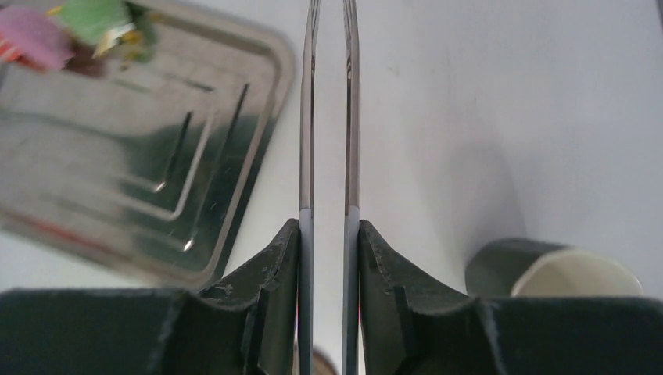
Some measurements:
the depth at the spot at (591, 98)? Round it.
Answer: 31 centimetres
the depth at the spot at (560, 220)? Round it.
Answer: 30 centimetres
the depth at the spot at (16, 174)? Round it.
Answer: 33 centimetres
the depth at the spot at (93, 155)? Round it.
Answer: 33 centimetres
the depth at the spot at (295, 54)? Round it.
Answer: 32 centimetres
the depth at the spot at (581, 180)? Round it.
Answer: 30 centimetres
